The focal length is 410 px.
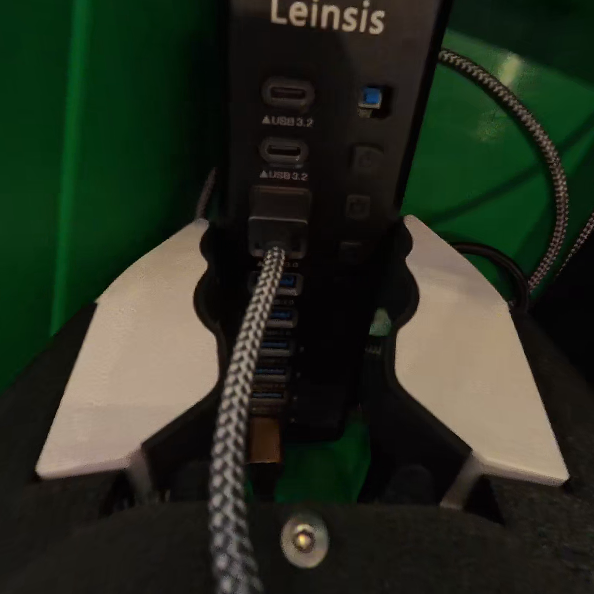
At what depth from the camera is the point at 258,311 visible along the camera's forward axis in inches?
3.81

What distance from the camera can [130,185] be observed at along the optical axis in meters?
0.111

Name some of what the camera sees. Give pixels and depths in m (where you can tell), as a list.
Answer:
- black multi-port hub (329, 87): 0.093 m
- grey braided cable (244, 370)
- green bin (31, 76): 0.067 m

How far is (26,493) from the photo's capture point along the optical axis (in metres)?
0.062

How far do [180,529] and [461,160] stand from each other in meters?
0.132

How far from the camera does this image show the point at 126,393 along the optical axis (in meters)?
0.074

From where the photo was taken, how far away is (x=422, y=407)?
7.1cm

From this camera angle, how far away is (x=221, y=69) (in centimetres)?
9.3

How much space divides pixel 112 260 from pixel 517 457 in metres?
0.110

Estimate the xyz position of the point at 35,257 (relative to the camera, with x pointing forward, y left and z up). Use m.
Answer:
(0.093, 0.058, 0.010)

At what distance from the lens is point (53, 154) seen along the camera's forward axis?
0.081m

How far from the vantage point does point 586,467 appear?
0.209 ft

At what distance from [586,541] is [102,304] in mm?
92

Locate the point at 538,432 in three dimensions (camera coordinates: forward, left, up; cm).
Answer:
(6.8, -3.9, -2.1)
